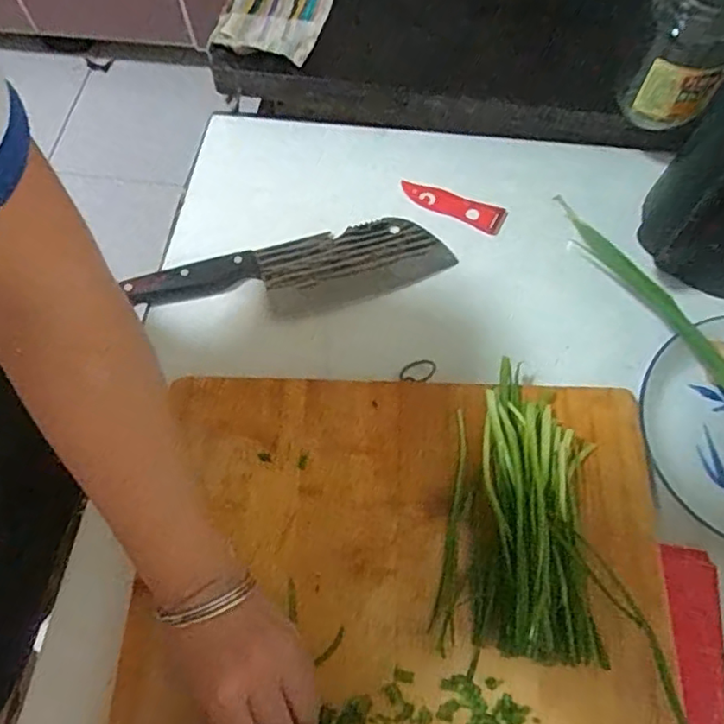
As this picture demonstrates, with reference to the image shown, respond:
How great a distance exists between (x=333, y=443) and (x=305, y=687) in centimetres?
17.0

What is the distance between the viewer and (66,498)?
0.470 m

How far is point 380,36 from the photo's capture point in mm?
760

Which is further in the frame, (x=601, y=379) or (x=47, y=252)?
(x=601, y=379)

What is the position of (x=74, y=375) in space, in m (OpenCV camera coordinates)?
(-0.147, 0.007, 0.311)

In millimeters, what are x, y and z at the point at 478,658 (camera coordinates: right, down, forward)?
(77, 196, 402)

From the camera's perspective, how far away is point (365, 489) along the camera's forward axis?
45.4 cm

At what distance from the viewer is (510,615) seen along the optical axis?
40.7cm

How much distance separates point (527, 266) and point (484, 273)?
0.129 feet

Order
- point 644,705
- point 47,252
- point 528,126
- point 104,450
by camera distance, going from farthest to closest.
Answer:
point 528,126
point 644,705
point 104,450
point 47,252

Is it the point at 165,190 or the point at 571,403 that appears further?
the point at 165,190

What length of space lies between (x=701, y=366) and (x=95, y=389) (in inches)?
17.69

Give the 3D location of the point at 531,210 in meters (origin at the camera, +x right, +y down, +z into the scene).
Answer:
(0.162, -0.145, 0.582)

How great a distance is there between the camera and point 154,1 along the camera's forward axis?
4.900ft

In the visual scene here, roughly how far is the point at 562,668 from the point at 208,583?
0.768ft

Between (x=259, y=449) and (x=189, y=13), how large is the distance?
4.658 feet

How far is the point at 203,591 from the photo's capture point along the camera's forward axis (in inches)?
14.46

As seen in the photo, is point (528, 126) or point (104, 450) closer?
point (104, 450)

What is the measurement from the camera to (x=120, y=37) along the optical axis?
5.324ft

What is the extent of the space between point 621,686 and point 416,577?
145 mm

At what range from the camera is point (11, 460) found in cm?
45.2

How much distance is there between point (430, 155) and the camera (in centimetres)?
61.9

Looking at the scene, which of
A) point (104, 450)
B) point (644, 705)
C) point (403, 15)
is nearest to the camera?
point (104, 450)
